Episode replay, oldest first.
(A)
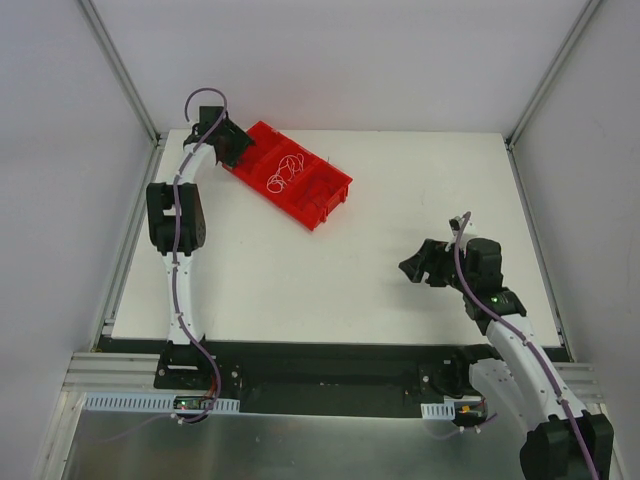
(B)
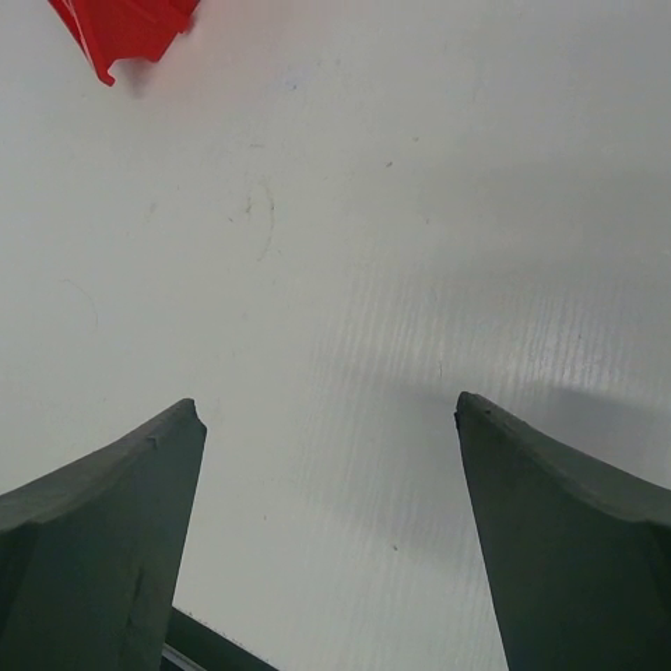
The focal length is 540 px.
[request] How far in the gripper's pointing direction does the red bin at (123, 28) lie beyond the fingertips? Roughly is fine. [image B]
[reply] Approx. 264 millimeters
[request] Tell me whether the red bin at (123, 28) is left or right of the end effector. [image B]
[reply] Left
